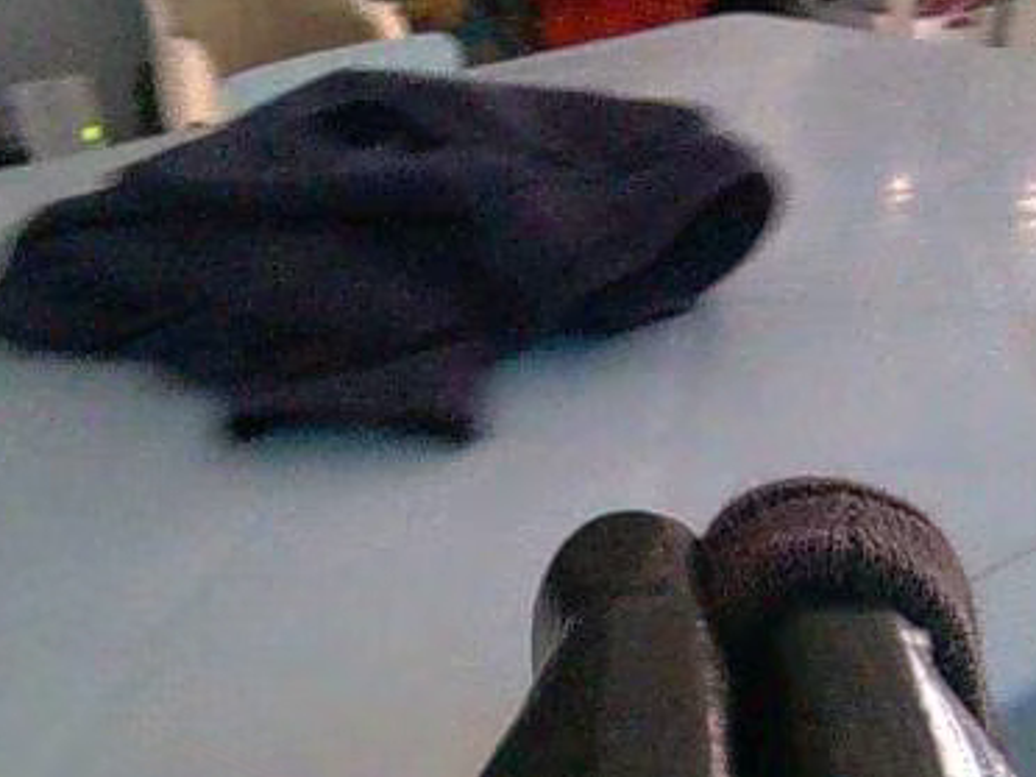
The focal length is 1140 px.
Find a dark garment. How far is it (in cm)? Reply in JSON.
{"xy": [335, 257], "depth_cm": 36.0}
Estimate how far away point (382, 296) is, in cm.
34.5
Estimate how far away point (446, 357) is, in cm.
34.0
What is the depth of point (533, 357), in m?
0.362
